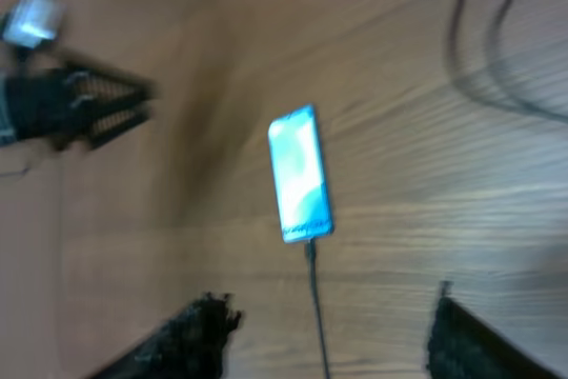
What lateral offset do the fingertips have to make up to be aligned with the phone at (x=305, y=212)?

left 3.6 centimeters

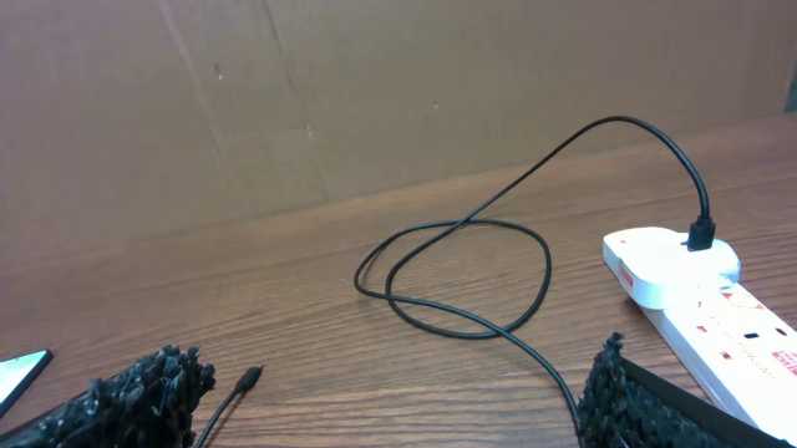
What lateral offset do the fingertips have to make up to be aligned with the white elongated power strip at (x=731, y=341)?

right 20.8 centimeters

